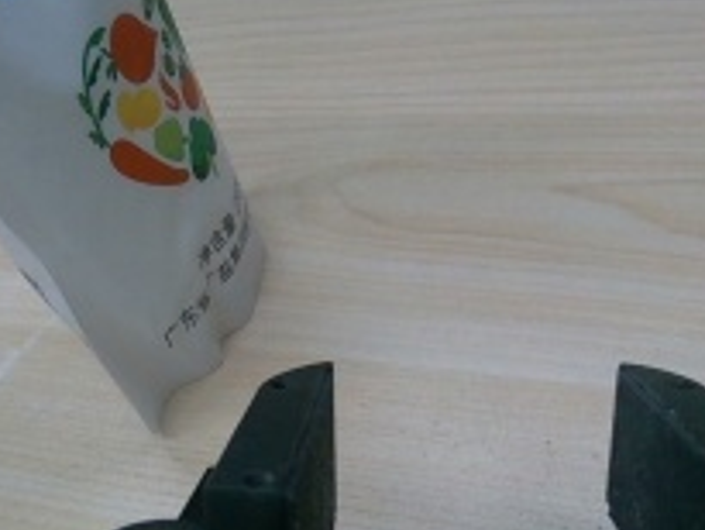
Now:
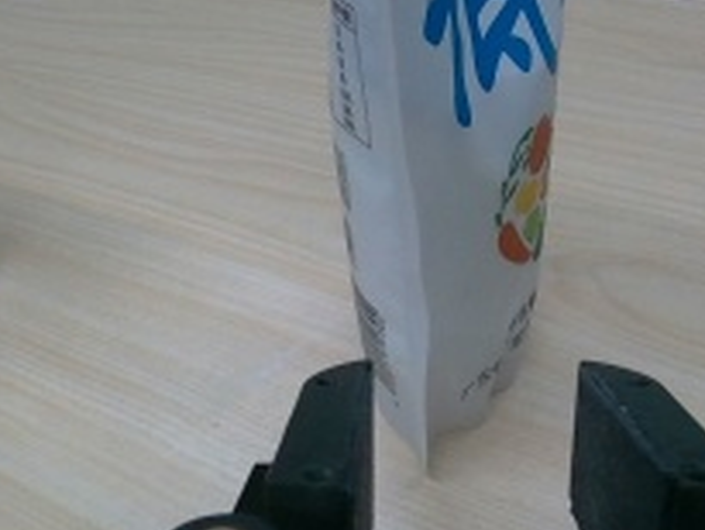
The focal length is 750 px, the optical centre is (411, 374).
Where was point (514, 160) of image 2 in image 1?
[86, 67]
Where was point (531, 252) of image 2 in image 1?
[188, 172]
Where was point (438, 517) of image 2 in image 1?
[171, 477]
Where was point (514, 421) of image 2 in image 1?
[252, 358]
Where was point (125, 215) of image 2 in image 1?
out of view
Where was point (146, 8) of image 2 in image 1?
out of view
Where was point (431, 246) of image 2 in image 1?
[2, 181]
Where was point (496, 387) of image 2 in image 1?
[225, 326]
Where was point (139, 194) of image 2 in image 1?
out of view
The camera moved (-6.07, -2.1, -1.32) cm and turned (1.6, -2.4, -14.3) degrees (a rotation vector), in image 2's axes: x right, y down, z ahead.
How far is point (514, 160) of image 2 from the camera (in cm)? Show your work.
Same point in image 1: (86, 67)
Lens distortion: small
Without the rotation = (86, 67) rotated by (-1.6, 2.4, 14.3) degrees = (206, 31)
Parallax in x = 206 − 514 = -308 px
Pixels from centre = 206 − 411 = -205 px
Depth = (focal length × move right − pixels from centre × move ahead) / parallax = (750 × (-6.07) − (-205) × (-1.32)) / (-308) = (-4552.5 − 270.6) / (-308) = -4823.1 / (-308) = 15.7 cm
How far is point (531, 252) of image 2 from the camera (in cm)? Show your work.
Same point in image 1: (188, 172)
Lens distortion: small
Without the rotation = (188, 172) rotated by (-1.6, 2.4, 14.3) degrees = (276, 152)
Parallax in x = 276 − 531 = -255 px
Pixels from centre = 276 − 411 = -135 px
Depth = (focal length × move right − pixels from centre × move ahead) / parallax = (750 × (-6.07) − (-135) × (-1.32)) / (-255) = (-4552.5 − 178.2) / (-255) = -4730.7 / (-255) = 18.6 cm
